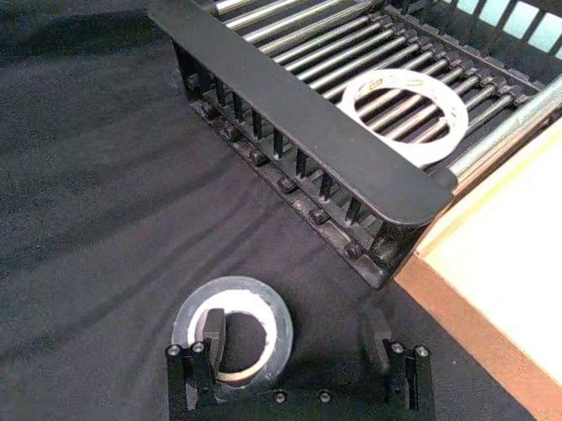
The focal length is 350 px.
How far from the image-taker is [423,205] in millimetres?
133

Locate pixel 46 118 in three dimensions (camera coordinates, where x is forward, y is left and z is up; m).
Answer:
(0.285, 0.198, 0.081)

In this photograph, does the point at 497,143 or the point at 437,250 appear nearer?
the point at 497,143

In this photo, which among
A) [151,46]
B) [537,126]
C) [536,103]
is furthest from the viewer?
[151,46]

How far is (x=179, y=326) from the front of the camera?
0.556 ft

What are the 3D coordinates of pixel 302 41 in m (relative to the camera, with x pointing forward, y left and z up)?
(0.325, -0.018, 0.165)

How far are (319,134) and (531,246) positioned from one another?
0.170 meters

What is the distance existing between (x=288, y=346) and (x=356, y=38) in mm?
299

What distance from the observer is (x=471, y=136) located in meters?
0.272

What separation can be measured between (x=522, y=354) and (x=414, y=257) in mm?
62

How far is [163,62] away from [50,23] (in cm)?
15.3

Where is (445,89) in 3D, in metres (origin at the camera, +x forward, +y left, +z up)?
(0.270, -0.128, 0.100)

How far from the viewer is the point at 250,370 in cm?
15.8

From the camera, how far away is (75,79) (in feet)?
1.032

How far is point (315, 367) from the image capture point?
18.2 cm

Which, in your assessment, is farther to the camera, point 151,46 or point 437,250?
point 151,46

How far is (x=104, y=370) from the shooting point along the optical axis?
0.180 meters

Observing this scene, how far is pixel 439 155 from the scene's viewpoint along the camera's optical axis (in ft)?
0.756

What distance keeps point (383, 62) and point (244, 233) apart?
0.672 ft

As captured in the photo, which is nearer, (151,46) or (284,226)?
(284,226)

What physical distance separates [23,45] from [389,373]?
17.17 inches

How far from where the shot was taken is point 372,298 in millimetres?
203

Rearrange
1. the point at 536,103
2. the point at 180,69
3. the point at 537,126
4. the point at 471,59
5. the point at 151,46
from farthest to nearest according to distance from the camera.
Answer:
the point at 151,46
the point at 471,59
the point at 180,69
the point at 537,126
the point at 536,103
